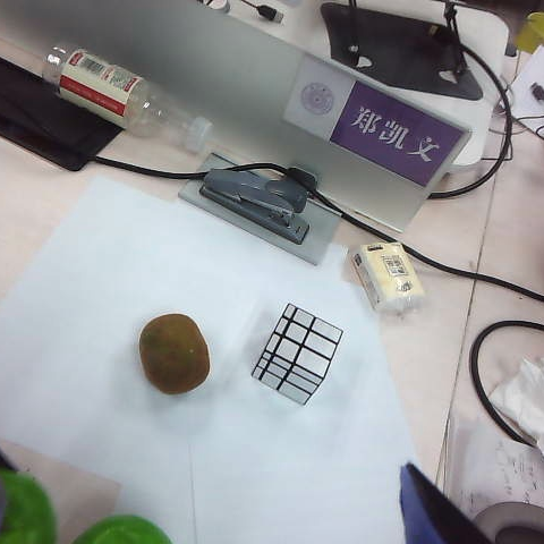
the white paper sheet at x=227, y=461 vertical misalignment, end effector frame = Down 0.292 m.
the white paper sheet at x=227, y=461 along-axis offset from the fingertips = 0.231 m.
